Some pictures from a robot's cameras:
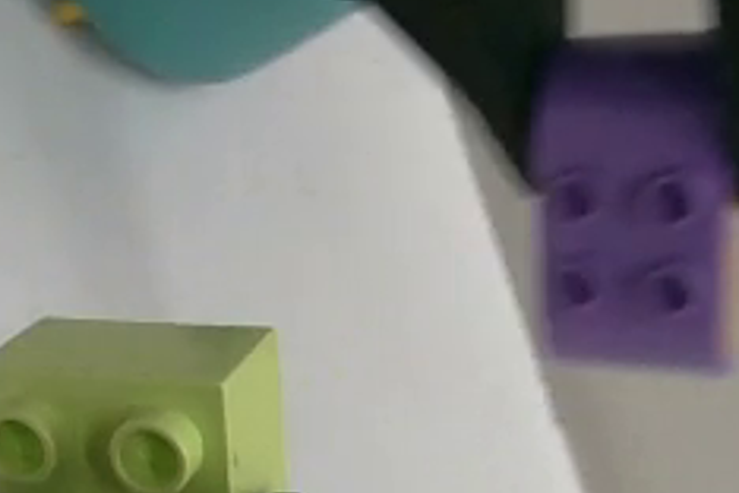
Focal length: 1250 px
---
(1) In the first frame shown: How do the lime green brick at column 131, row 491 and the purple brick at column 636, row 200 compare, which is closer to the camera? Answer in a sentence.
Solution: I'd say the lime green brick.
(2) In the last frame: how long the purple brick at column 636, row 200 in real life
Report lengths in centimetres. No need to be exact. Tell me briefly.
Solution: Looks like 6 centimetres.
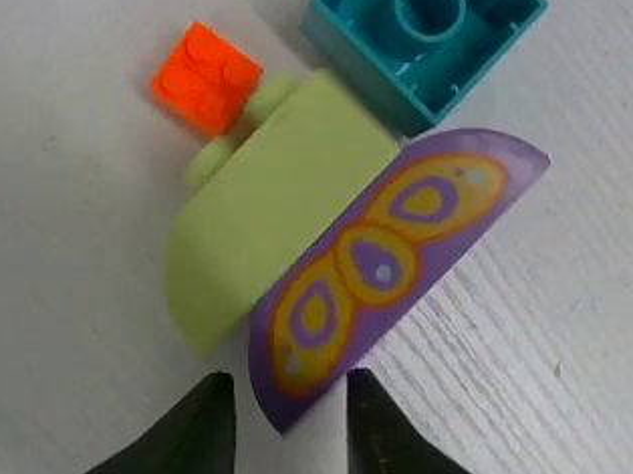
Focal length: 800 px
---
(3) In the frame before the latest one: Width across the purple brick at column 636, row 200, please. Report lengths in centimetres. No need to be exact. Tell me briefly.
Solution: Probably around 3 centimetres.
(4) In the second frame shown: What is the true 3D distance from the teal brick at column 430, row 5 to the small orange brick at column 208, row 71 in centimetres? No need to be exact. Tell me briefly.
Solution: 4 centimetres
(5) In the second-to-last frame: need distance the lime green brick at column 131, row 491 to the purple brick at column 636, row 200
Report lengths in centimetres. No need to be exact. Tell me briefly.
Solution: About 12 centimetres.
